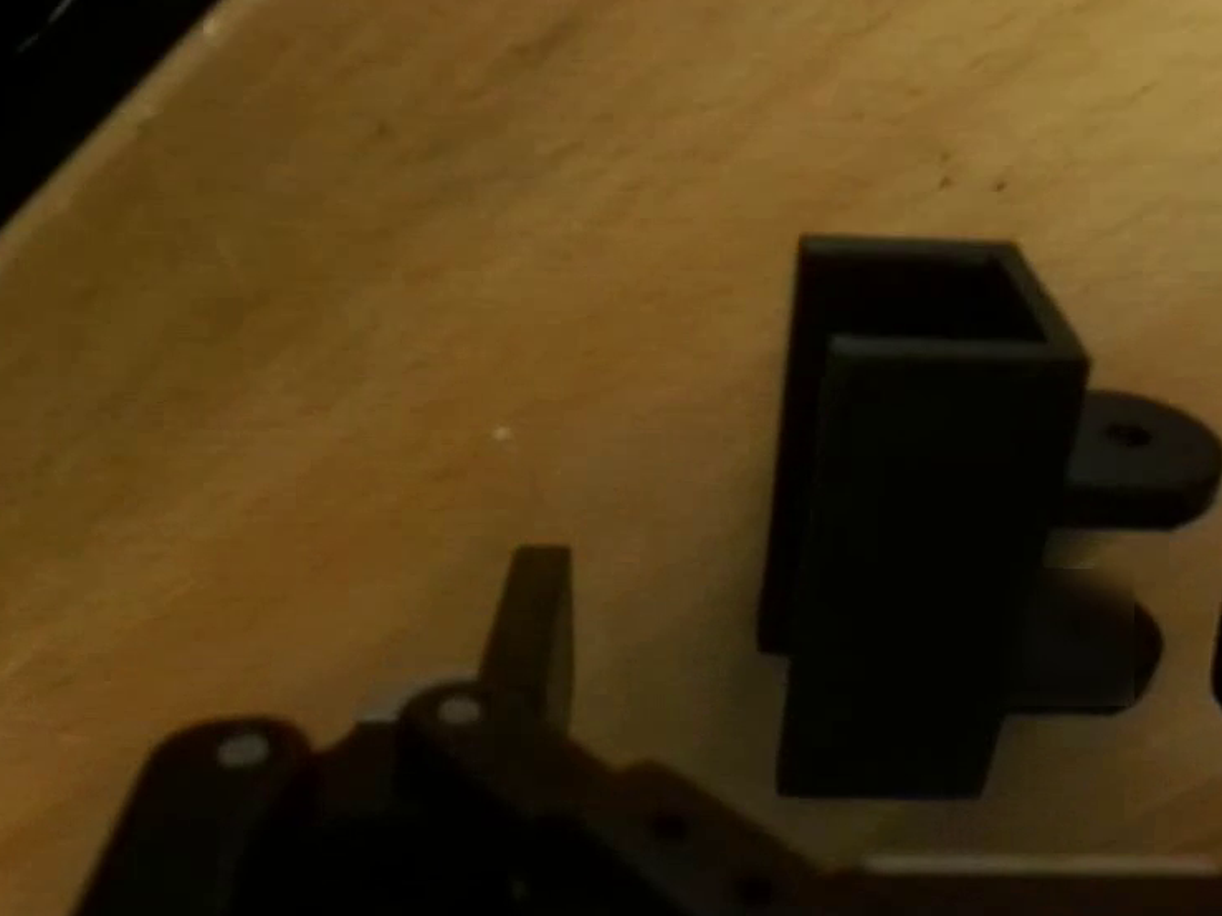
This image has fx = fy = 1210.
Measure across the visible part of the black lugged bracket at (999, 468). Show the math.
Actual size ~ 7.5 cm
Opposite edges: (963, 796), (1022, 260)
Size in the image = sqrt((1022 - 963)**2 + (796 - 260)**2) = 539 px
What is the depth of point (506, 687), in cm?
12.3
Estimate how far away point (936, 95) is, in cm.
16.1
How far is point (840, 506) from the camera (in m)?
0.147
